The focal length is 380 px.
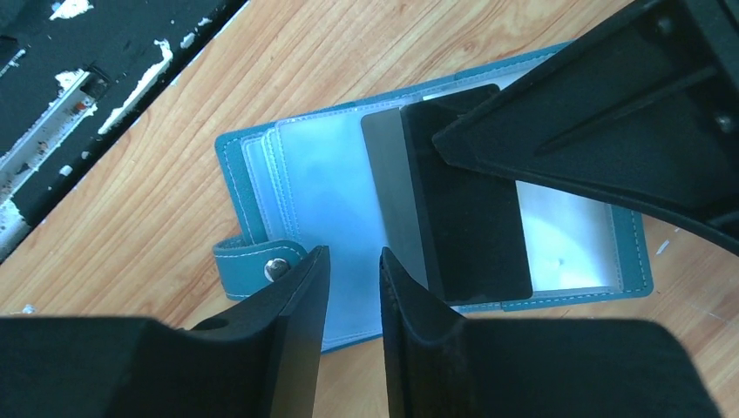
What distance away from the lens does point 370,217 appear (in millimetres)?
158

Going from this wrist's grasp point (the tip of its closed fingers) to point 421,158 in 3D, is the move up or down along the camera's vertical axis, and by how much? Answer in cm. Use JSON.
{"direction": "up", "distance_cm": 3.9}

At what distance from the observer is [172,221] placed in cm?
15.5

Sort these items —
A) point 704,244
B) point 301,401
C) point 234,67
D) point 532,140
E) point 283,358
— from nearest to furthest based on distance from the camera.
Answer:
point 283,358, point 301,401, point 532,140, point 234,67, point 704,244

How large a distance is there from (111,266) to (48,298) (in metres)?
0.029

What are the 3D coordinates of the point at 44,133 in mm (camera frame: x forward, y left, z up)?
(144, 125, 28)

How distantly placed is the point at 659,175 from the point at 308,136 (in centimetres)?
11.9

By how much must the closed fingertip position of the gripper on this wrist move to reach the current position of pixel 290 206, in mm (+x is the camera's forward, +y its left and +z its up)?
(7, 25, 20)

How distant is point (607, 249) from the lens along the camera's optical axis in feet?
0.507

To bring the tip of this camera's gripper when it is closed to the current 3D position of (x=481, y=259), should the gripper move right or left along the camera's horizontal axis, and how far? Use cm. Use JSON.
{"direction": "right", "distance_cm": 5.4}

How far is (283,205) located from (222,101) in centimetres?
4.8

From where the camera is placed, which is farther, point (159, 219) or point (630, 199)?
point (159, 219)

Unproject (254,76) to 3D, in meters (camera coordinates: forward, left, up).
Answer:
(0.149, 0.044, 0.052)

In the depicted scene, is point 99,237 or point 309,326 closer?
point 309,326

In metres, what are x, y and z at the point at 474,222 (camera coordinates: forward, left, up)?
(0.152, -0.044, -0.006)

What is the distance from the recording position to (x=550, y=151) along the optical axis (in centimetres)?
12.2

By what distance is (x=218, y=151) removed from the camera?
0.496ft

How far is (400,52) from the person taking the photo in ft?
0.505

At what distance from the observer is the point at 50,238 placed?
151 millimetres

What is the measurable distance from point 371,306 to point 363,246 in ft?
0.094

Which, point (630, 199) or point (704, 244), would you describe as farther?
point (704, 244)

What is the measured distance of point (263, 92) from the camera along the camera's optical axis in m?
0.151

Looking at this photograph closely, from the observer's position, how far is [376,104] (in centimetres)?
14.9

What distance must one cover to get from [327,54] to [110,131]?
0.092 m

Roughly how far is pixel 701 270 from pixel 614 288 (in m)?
0.070

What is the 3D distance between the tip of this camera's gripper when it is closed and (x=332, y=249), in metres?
0.014

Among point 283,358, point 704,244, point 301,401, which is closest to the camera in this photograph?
point 283,358
